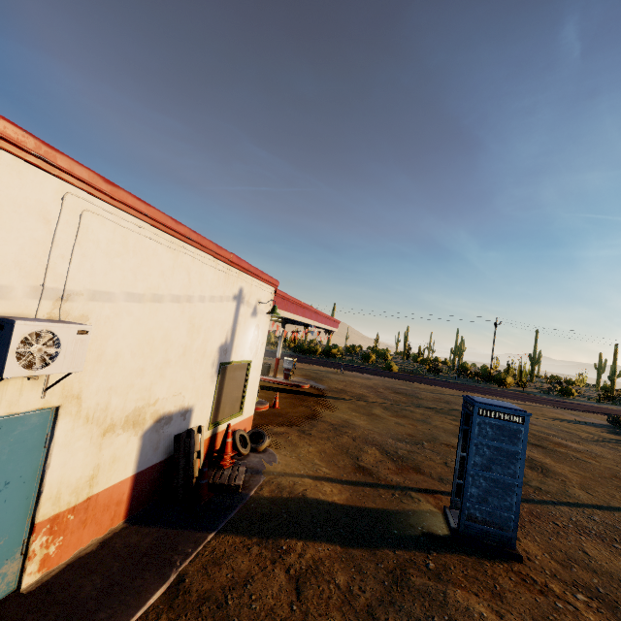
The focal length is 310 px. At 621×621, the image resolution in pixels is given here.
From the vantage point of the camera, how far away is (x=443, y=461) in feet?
34.0

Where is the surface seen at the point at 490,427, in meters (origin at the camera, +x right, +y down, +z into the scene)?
(3.56, 2.31, 6.14)

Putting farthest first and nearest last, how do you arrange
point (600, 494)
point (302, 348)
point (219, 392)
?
point (302, 348)
point (600, 494)
point (219, 392)

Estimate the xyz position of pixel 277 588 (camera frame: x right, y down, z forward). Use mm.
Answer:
(-465, 3858, 4309)

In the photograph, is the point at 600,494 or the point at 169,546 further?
the point at 600,494

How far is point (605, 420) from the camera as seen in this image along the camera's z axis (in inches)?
915

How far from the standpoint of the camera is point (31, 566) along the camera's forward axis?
375 centimetres

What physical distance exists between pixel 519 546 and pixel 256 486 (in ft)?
18.0

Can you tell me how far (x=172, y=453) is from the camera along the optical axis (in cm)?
607

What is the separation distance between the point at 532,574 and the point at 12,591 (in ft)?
25.3

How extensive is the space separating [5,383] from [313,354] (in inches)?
1610

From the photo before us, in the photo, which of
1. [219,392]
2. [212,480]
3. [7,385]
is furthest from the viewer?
[219,392]

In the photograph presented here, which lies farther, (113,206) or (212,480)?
(212,480)

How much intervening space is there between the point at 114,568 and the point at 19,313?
3.60 meters

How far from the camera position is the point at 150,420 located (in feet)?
17.6

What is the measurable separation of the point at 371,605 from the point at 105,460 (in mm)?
4293

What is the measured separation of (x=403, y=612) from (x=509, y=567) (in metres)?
2.67

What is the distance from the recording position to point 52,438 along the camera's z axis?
3809 mm

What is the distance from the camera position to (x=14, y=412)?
3.34 metres

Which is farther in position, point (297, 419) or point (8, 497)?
point (297, 419)

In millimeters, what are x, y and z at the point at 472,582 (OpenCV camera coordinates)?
(2604, 4386, 5004)

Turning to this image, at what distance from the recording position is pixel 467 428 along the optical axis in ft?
23.2

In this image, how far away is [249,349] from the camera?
881 centimetres
